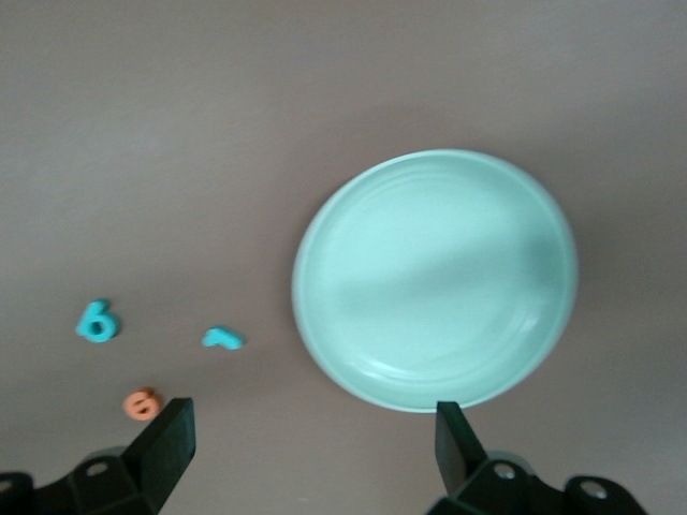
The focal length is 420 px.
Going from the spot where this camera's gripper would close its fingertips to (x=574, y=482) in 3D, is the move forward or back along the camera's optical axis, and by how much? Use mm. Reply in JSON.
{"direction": "back", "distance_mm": 64}

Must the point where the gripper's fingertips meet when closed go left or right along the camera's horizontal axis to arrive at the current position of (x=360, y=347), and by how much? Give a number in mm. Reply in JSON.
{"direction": "right", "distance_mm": 22}

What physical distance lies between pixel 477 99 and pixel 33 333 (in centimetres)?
38.5

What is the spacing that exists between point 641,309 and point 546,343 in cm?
8.9

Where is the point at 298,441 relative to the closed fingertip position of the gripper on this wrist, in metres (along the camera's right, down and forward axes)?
(-0.030, 0.099, 0.196)

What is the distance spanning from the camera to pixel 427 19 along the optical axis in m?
0.275

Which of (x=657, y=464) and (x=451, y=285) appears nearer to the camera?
(x=451, y=285)

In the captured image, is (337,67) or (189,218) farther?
(189,218)

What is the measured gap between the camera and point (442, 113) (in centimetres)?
29.0

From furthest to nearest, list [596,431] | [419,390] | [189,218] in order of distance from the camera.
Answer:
[596,431] → [419,390] → [189,218]

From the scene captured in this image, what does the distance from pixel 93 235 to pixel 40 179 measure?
0.174 ft

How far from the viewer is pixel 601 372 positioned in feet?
1.130

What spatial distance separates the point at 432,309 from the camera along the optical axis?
1.064 feet

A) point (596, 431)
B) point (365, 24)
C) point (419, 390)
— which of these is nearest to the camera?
point (365, 24)

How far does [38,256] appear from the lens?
0.315 meters

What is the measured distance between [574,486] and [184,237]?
286 mm

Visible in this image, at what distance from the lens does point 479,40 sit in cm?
27.8

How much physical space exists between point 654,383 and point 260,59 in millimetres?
405

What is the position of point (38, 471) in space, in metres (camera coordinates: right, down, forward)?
(-0.274, 0.189, 0.366)

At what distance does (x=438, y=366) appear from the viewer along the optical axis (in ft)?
1.103

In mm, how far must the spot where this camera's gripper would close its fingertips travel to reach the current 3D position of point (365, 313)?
162

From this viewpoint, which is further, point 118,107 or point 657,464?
point 657,464

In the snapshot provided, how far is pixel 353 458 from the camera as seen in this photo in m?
0.365

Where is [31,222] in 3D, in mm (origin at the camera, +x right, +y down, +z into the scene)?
(-235, -27, 308)

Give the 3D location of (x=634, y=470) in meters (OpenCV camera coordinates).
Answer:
(0.259, 0.190, 0.369)

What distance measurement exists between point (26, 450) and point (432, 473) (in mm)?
357

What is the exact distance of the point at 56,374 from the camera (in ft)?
1.119
